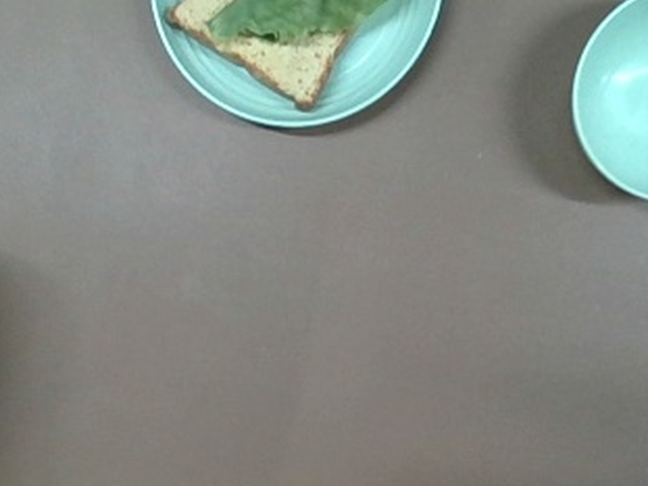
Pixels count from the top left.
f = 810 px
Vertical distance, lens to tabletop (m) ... 0.59
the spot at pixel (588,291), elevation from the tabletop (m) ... 0.00
